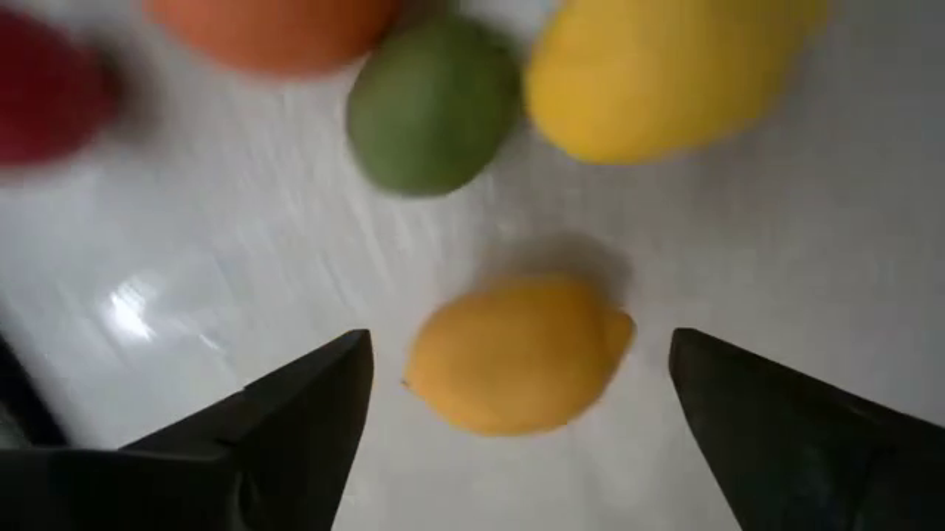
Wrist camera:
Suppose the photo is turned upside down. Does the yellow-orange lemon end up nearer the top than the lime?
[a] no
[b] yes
b
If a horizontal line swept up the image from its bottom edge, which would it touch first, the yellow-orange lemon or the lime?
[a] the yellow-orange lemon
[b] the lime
a
